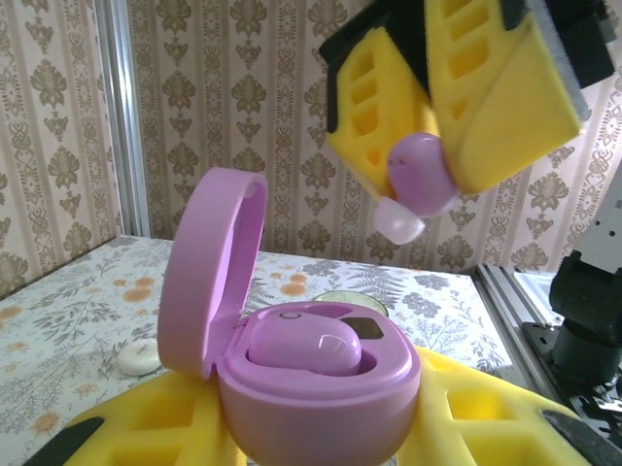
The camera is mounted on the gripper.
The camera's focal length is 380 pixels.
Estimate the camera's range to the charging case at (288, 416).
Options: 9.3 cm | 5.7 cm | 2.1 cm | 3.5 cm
5.7 cm
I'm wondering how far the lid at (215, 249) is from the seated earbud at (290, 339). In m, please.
0.023 m
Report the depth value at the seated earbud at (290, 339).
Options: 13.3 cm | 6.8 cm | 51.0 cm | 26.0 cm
6.8 cm
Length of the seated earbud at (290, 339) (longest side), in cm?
2.1 cm
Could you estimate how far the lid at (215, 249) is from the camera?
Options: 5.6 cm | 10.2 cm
5.6 cm
